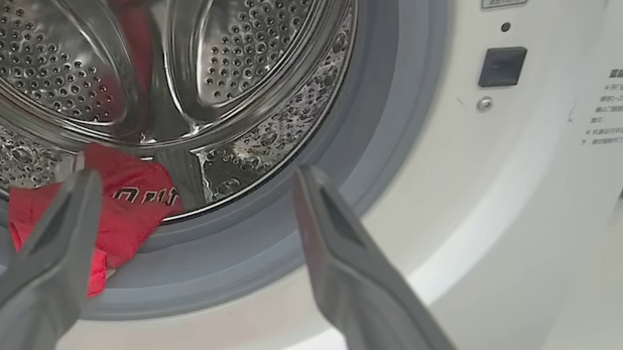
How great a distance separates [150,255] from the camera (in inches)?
13.26

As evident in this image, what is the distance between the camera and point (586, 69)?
288 millimetres

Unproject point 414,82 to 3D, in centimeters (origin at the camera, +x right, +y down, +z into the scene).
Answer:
(5.4, -5.0, 28.3)

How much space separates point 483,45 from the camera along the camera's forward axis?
0.280 meters

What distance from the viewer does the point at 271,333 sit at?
360 millimetres

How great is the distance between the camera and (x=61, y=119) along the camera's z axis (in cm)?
58.5

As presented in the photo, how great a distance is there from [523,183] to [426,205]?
0.056 metres

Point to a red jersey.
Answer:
(123, 212)

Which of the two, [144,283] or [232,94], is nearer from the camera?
[144,283]

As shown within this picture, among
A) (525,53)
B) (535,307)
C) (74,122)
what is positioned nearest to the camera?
(525,53)

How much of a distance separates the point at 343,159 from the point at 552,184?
127 mm

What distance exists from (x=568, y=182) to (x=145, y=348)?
289 millimetres

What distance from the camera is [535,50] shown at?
28.3cm

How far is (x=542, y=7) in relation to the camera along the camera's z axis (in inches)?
10.67

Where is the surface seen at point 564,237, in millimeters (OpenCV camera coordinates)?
(157, 39, 366)

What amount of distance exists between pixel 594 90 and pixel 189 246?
0.841ft

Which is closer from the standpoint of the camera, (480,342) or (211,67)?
(480,342)

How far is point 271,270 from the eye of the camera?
13.32 inches
